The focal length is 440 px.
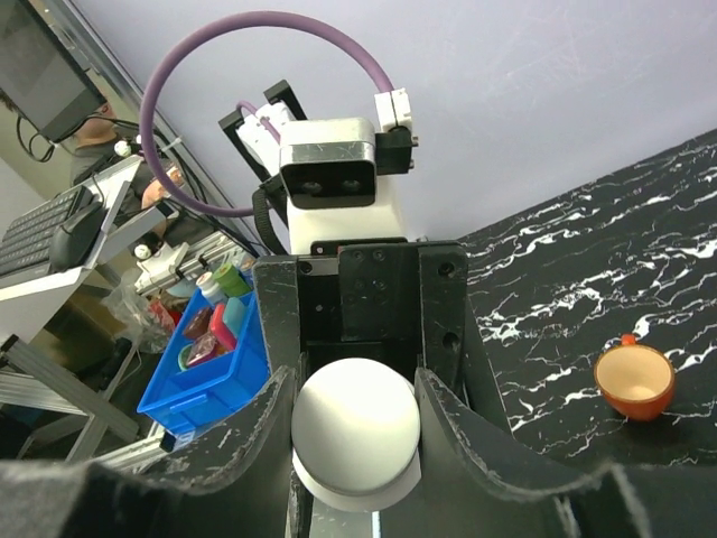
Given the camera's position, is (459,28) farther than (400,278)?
Yes

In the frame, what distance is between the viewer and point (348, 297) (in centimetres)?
21.9

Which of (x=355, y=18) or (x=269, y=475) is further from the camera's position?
(x=355, y=18)

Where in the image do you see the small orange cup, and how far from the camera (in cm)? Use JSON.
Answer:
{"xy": [634, 382], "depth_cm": 39.6}

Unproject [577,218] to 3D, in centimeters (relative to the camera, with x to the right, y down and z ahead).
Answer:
(31.5, -8.2, 64.1)

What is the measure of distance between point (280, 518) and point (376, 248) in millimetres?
132

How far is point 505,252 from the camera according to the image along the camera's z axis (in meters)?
0.663

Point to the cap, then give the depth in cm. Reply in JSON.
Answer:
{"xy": [356, 432], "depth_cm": 12.1}

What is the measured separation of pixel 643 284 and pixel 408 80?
1.452 ft

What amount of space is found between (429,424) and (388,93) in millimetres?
143

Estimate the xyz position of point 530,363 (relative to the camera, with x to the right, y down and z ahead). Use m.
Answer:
(0.195, 0.105, 0.510)

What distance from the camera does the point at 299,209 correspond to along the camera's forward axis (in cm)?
21.7

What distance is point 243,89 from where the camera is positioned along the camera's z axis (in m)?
0.676

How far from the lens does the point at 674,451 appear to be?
1.251ft

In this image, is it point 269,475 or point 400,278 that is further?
point 400,278

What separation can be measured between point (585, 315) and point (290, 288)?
0.438m

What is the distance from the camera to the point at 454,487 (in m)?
0.085

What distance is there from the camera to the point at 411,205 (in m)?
0.818

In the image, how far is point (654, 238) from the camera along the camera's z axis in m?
0.550
